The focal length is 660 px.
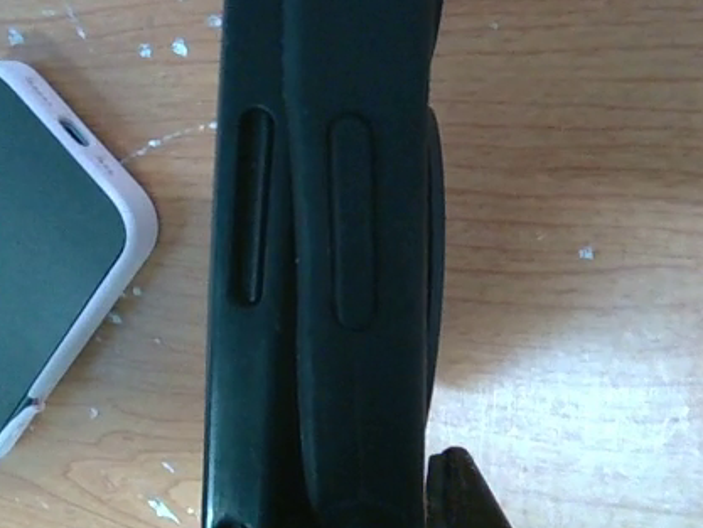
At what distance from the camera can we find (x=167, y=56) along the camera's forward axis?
18.1 cm

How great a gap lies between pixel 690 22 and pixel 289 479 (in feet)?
0.367

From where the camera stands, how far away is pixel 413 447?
62mm

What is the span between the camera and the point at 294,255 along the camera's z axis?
6.2 centimetres

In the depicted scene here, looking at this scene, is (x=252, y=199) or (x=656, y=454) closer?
(x=252, y=199)

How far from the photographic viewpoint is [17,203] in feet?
0.680

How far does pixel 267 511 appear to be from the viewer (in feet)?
0.223

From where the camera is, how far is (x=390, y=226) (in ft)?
0.184

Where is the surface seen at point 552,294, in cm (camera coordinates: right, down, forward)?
(4.6, 0.7, 14.9)

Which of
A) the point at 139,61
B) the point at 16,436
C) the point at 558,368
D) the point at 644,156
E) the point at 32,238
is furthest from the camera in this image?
the point at 16,436

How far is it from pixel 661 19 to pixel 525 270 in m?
0.060

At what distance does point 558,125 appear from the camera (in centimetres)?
13.8

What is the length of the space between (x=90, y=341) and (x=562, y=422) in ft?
0.516

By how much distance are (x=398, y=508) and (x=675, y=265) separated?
9.9 cm

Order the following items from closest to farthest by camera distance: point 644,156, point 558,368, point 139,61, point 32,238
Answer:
point 644,156
point 558,368
point 139,61
point 32,238

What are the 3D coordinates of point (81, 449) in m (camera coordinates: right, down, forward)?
(-0.099, 0.068, 0.248)

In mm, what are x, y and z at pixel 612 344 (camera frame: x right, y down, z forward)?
(59, 18, 146)

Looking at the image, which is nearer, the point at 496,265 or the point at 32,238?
the point at 496,265

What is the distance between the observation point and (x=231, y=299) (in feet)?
0.214

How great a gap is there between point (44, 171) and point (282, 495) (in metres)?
0.162

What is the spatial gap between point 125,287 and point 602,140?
0.147 m

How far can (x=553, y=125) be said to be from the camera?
0.139 meters

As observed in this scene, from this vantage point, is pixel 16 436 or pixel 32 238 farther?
pixel 16 436
